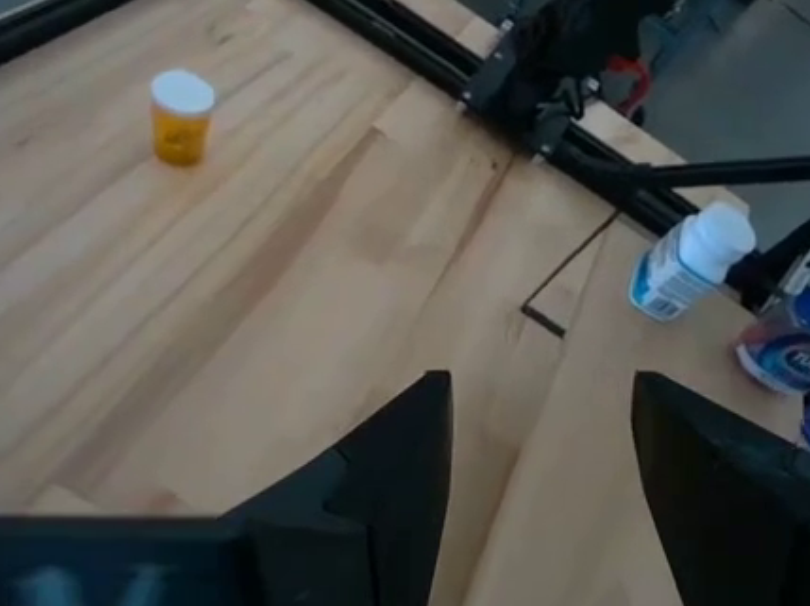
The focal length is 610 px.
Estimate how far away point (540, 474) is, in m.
0.340
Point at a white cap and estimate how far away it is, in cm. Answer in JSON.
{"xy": [182, 93], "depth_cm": 47.0}
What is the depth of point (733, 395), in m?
0.446
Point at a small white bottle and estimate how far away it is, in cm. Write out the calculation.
Pixel: (682, 269)
Endpoints: (637, 306), (744, 216)
Size in pixels = sqrt((744 - 637)^2 + (306 - 216)^2) = 140 px
Real size: about 9.5 cm
Depth = focal length * real size / size in pixels = 610 * 9.5 / 140 = 41.4 cm
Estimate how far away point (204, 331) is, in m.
0.450
